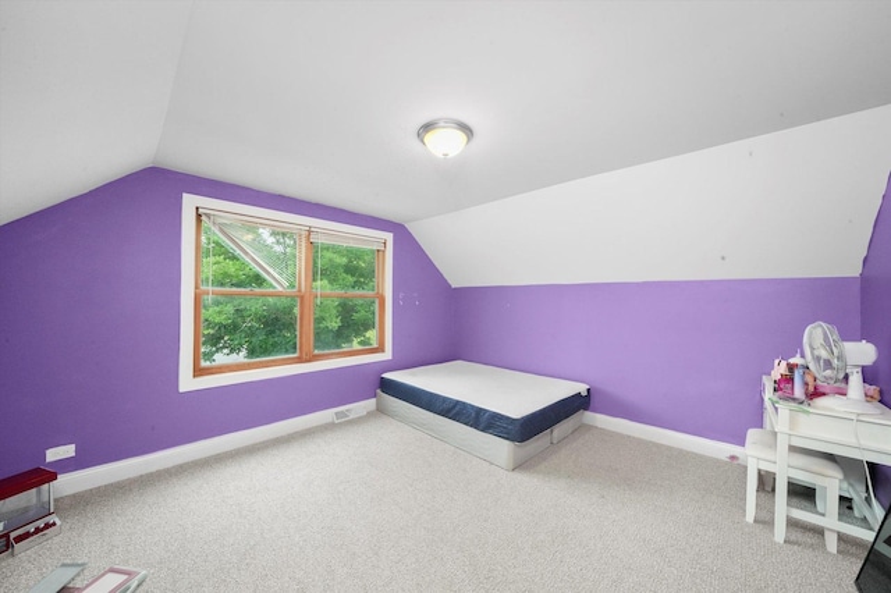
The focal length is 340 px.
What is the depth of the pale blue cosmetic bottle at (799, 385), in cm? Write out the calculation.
Edge pixels: (798, 364), (799, 401)
Physical size ≈ 20.8 cm
Size in pixels = sqrt((799 - 798)^2 + (401 - 364)^2) = 37 px
Distance = focal length * physical size / size in pixels = 340 * 20.8 / 37 = 191.1 cm
